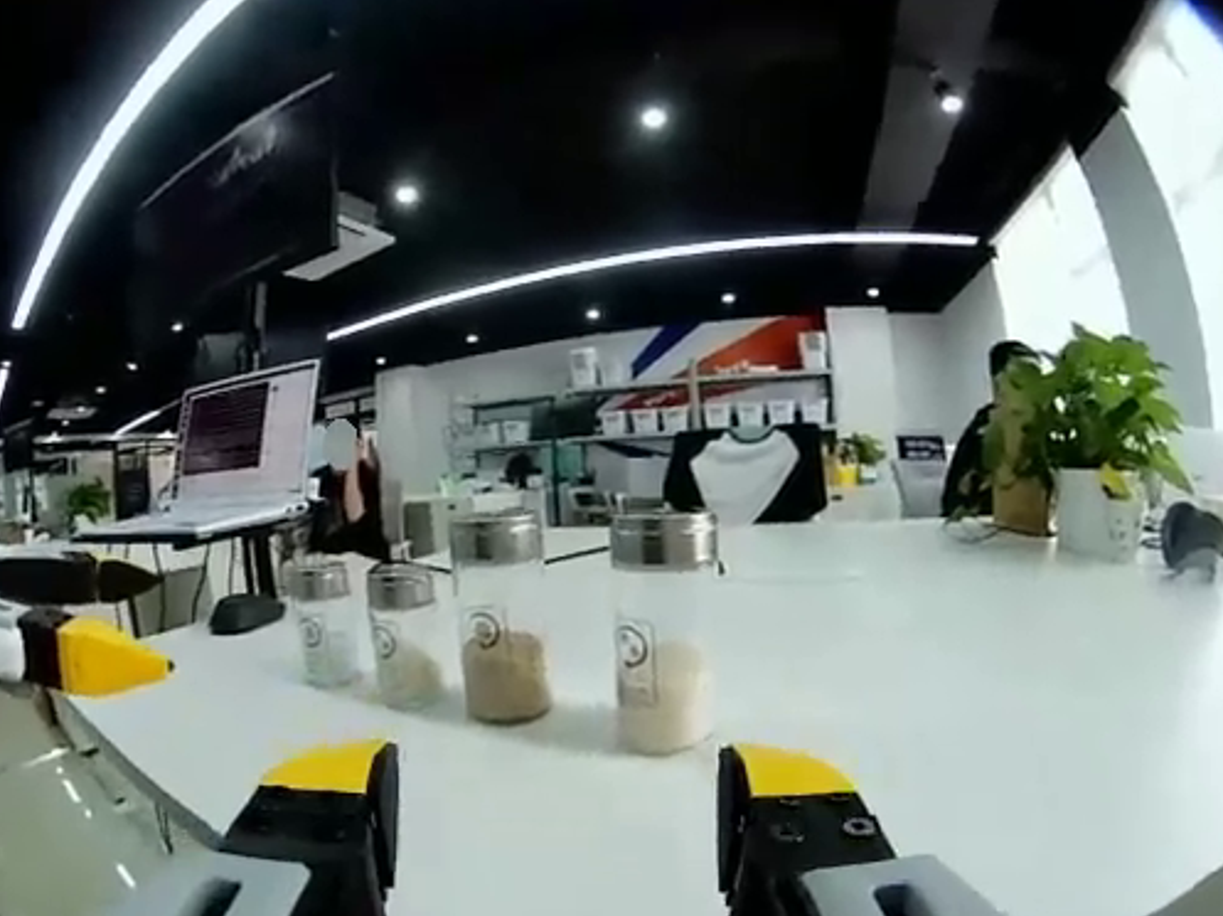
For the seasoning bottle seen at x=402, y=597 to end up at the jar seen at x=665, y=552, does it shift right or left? Right
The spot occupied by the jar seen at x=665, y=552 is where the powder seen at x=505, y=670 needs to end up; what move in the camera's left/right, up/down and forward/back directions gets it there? Right by 0.080 m, up by 0.071 m, back by 0.047 m
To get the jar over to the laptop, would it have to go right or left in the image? Left
